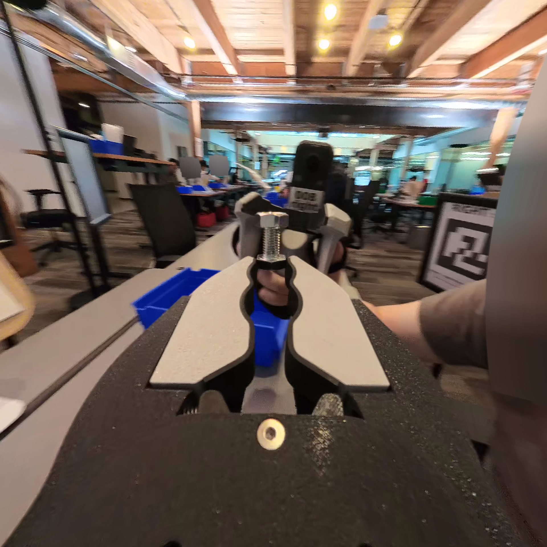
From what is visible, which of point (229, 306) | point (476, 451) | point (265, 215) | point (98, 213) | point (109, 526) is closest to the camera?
point (109, 526)

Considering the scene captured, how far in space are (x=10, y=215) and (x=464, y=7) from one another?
6065 millimetres

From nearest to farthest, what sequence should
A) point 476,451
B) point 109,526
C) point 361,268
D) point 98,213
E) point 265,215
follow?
1. point 109,526
2. point 265,215
3. point 476,451
4. point 98,213
5. point 361,268

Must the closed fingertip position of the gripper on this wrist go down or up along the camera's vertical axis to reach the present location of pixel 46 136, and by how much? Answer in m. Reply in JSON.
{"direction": "up", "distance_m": 0.845}

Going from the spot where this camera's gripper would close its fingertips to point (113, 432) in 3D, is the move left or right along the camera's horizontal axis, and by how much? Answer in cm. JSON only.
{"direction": "left", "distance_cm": 3.6}

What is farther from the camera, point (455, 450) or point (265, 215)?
point (265, 215)

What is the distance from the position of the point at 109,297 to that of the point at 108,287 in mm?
412

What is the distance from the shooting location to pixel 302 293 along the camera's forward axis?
9.8 centimetres

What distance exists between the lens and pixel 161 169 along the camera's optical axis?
108.35 inches

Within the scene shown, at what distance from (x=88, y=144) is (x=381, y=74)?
20.775ft

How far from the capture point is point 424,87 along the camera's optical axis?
4.656m

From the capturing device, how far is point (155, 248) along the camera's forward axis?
4.370 ft

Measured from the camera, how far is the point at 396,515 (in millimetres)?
39

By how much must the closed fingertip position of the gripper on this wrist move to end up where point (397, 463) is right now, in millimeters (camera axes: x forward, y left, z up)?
(-99, -25, -46)

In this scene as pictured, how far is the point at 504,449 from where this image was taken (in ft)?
0.942

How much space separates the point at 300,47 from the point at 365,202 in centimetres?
430.3

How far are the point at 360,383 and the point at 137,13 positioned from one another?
5.927 metres

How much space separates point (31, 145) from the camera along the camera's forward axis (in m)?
3.918

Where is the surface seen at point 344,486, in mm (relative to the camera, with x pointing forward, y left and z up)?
(42, -13, -39)

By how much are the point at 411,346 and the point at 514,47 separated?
611.1 centimetres

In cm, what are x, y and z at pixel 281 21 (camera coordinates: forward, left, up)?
(381.9, -13.5, 419.9)

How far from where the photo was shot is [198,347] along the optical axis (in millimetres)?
73

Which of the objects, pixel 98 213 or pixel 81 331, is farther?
pixel 98 213

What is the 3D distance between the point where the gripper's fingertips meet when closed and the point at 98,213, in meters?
1.021

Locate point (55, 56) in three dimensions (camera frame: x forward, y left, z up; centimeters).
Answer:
(393.3, 372.8, 371.3)

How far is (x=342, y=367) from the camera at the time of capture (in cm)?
6.8
